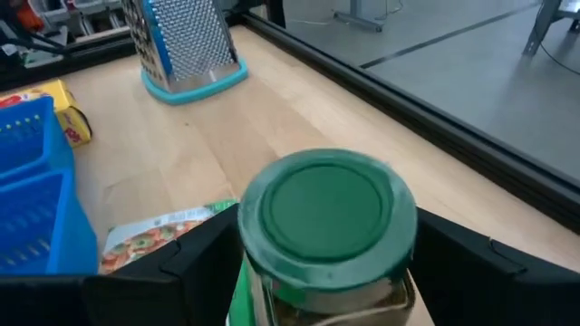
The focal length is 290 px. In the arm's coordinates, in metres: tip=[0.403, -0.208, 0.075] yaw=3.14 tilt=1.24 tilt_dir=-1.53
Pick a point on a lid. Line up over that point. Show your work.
Lid: at (327, 221)
Where the gripper would land: (327, 306)
Error right in the image ≈ 0.002 m
Error up in the image ≈ -0.027 m (as if seen from straight overhead; perspective puts the point's pixel above the landing spot)
Image right, in the arm's axes = (cos(yaw), sin(yaw)) = (cos(3.14), sin(3.14)) = (-1.000, 0.002)
Image up, in the arm's axes = (-sin(yaw), cos(yaw)) = (-0.002, -1.000)
Move = error right · image right + error up · image up = 0.002 · (-1.000, 0.002) + (-0.027) · (-0.002, -1.000) = (-0.002, 0.027) m
New position = tip + move = (0.403, -0.208) + (-0.002, 0.027) = (0.401, -0.181) m
Distance to move = √((-0.002)² + 0.027²) = 0.027 m
Already lined up (within 0.02 m)? 0.027 ≥ 0.02, so no
